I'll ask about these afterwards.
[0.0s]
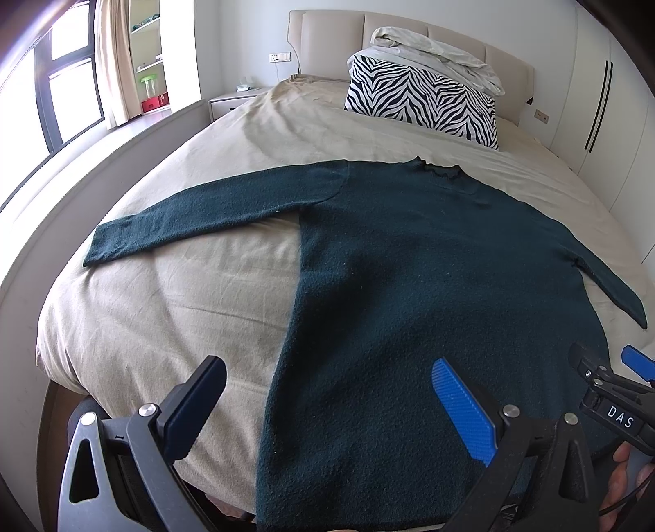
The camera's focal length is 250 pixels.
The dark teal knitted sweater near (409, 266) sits 27.3 centimeters from the camera.
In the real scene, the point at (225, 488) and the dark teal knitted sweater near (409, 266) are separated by 28.0 centimeters, point to point.
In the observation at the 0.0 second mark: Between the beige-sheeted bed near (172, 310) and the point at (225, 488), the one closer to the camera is the point at (225, 488).
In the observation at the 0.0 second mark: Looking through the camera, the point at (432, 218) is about 33.5 centimeters away.
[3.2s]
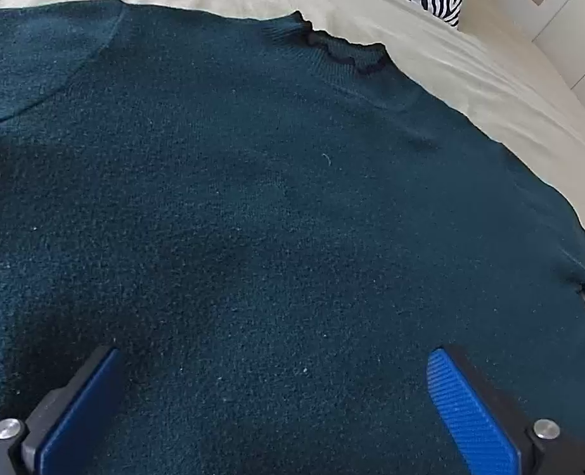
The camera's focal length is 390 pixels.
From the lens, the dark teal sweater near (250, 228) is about 18.9 centimeters away.
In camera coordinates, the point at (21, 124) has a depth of 15.1 centimeters.
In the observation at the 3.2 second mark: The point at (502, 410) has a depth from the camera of 7.7 centimeters.
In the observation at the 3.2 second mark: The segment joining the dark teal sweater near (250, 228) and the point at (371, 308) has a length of 7.4 centimeters.
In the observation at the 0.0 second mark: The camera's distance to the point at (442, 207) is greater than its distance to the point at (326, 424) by 18.6 centimeters.
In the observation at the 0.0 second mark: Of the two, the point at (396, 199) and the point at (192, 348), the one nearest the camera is the point at (192, 348).
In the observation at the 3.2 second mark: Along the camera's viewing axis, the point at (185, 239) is 17.1 centimeters out.
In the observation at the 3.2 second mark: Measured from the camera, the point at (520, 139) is 46.5 centimeters away.
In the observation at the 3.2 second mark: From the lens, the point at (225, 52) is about 25.7 centimeters away.
